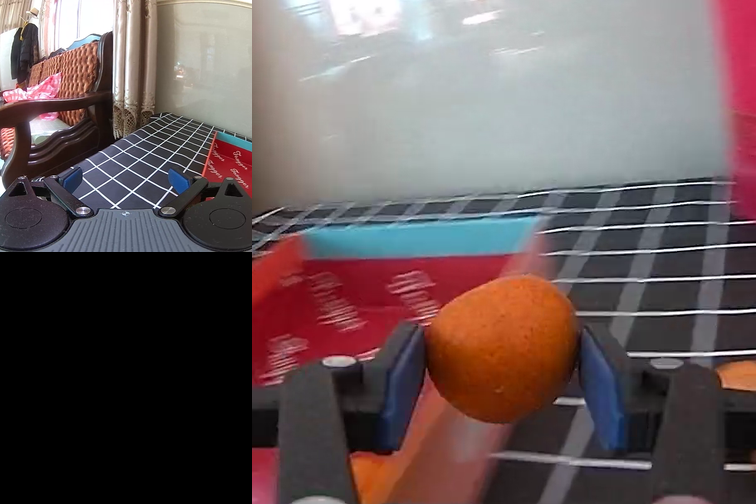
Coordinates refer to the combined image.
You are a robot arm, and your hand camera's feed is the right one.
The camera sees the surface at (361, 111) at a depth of 0.618 meters.
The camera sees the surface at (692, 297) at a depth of 0.336 meters.
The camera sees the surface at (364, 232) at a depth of 0.374 meters.
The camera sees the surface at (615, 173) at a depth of 0.549 meters.
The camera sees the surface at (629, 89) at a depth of 0.515 meters.
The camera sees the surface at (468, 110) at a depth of 0.576 meters.
